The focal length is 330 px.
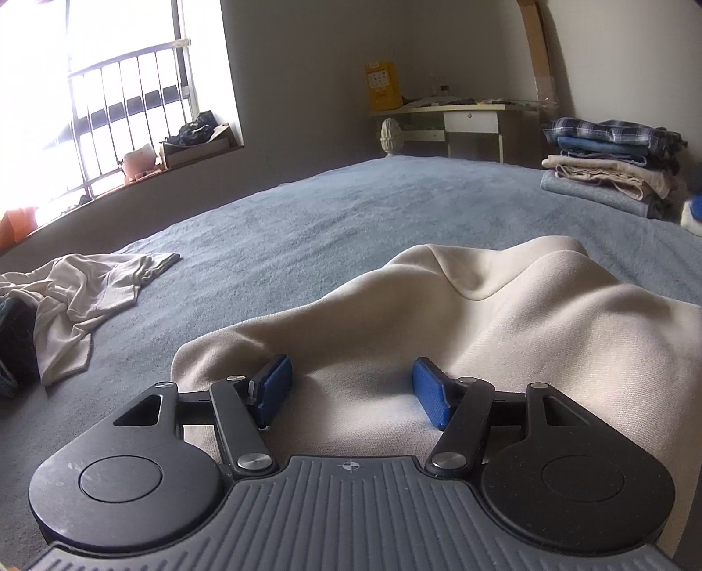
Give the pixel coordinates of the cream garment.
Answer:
(505, 334)

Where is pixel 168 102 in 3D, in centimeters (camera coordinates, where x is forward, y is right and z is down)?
(148.7, -107.8, -111.7)

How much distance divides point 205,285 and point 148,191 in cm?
107.9

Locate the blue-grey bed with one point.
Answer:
(334, 220)

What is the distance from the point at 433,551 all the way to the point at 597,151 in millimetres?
603

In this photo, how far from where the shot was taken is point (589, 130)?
37.9 cm

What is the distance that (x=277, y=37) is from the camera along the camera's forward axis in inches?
46.95

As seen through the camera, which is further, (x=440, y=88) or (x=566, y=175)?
(x=440, y=88)

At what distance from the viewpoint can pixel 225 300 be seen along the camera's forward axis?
313 millimetres

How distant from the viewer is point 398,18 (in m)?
1.45

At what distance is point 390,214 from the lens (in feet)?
1.57

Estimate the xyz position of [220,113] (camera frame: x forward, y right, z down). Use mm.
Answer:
(1372, -651, -880)

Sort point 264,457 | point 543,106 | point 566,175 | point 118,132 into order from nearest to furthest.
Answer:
point 264,457, point 566,175, point 543,106, point 118,132

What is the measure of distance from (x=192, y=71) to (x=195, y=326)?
1.89 metres

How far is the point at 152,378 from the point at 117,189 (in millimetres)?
1215

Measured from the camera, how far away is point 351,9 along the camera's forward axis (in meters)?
1.30

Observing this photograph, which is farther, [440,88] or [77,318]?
[440,88]

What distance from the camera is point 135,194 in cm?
108.2

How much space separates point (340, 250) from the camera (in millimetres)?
382
